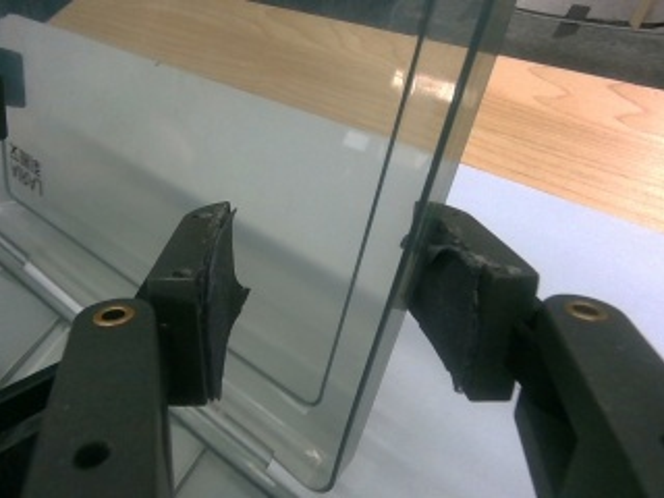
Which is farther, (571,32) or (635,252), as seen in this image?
(571,32)

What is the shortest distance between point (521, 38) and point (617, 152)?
1.283 m

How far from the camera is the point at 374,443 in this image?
155 mm

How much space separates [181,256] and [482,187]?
0.153m

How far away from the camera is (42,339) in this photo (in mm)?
189

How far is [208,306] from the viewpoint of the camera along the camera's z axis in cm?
7.9

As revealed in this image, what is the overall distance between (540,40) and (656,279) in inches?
53.13

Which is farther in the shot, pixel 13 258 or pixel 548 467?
pixel 13 258

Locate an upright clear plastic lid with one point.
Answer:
[194, 146]

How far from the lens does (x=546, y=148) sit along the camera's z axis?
234 millimetres

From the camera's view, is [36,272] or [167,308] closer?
[167,308]

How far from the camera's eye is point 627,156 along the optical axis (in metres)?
0.225

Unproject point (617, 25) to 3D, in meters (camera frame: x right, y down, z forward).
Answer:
(0.757, -0.596, 1.277)

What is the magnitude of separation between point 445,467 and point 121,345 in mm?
121

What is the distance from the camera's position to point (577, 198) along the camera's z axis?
21.7cm

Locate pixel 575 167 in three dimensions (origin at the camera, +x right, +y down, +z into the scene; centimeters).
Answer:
(11.6, -3.9, 22.6)

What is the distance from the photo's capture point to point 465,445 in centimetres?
15.1

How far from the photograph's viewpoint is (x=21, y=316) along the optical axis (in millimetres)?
176
